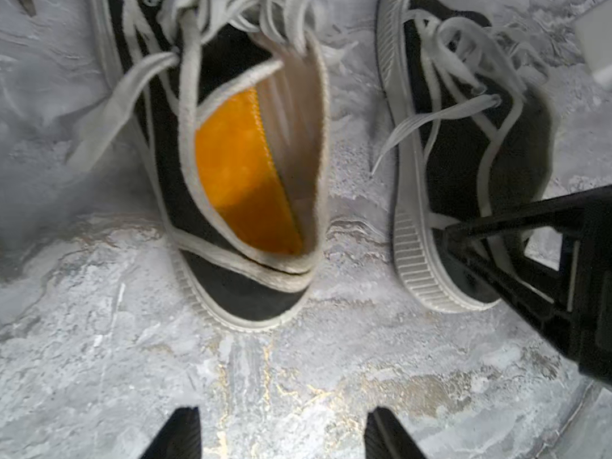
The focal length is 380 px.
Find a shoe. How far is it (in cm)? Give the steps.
Position in the image: (473, 131)
Opposite edges: (393, 129), (553, 132)
Size in pixels = sqrt((553 - 393)^2 + (132 - 129)^2) = 160 px
Physical size: about 11.1 cm
Distance = focal length * physical size / size in pixels = 380 * 11.1 / 160 = 26.4 cm
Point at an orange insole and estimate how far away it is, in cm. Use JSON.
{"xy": [239, 174], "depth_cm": 20.4}
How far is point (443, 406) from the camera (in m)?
0.268
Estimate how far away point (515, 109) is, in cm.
25.6
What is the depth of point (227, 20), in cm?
17.7
